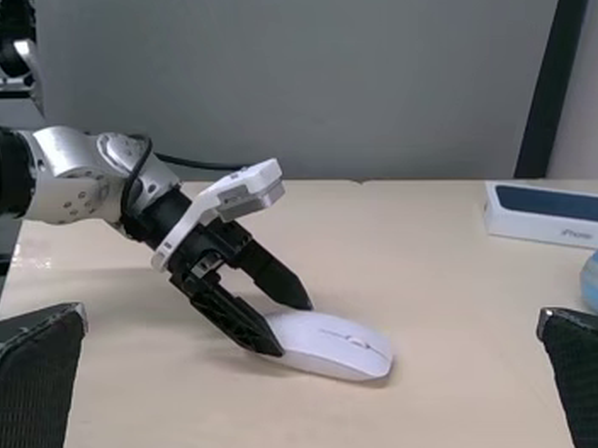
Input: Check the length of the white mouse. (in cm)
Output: 8.8
